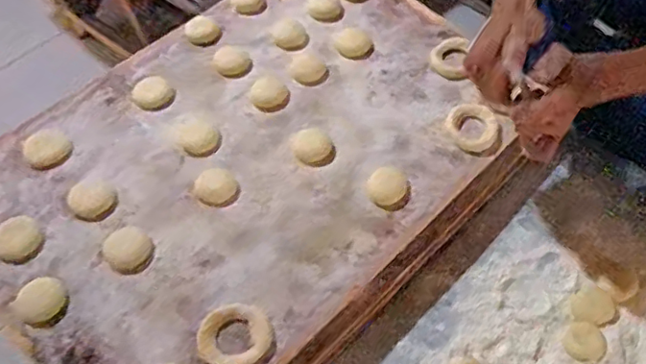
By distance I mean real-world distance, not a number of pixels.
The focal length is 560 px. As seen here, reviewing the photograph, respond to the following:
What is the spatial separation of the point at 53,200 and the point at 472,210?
45.2 centimetres

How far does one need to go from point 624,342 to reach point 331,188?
0.361 metres

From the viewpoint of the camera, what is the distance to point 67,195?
0.670m

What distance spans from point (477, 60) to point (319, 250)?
253 mm

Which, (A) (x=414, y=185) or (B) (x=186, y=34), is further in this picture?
(B) (x=186, y=34)

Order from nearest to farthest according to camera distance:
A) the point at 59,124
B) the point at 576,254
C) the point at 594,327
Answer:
the point at 594,327 < the point at 576,254 < the point at 59,124

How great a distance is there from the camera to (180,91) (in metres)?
0.733

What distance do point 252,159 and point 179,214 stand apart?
98 mm

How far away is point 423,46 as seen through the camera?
0.731m

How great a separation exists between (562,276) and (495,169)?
0.146 meters

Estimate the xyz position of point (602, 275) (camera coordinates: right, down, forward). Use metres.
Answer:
(0.320, 0.106, 0.597)

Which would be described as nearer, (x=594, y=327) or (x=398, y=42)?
(x=594, y=327)

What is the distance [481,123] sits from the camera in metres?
0.660

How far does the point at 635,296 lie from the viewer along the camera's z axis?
22.78 inches

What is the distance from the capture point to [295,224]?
2.018 ft

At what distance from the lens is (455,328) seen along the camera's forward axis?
591 millimetres

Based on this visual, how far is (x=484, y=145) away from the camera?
64.4cm

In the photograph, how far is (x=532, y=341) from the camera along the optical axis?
56.7 cm

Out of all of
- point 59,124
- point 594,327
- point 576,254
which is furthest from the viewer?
point 59,124

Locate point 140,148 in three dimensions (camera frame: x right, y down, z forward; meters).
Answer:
(-0.198, -0.036, 0.694)

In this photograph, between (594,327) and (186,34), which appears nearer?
(594,327)

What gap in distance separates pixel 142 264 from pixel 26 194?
0.158 m

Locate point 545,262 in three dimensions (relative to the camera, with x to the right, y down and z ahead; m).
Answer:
(0.259, 0.093, 0.620)
